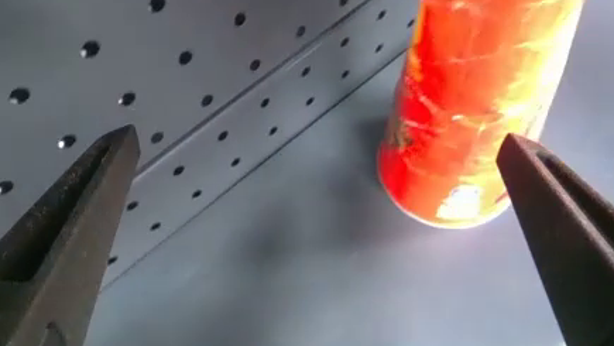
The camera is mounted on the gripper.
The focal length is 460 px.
What is the depth value of the spot at pixel (201, 247)?
Answer:
22.7 centimeters.
Any idea how far the spot at pixel (484, 230) is from the spot at pixel (347, 161)?
Answer:
7.4 centimeters.
Give the depth of the spot at pixel (347, 161) relative to the camera.
Answer:
24.5 centimeters.
The spot at pixel (580, 229) — depth?
Answer:
9.4 centimeters.
The spot at pixel (582, 333) further away than the spot at pixel (484, 230)?
Answer:
No.
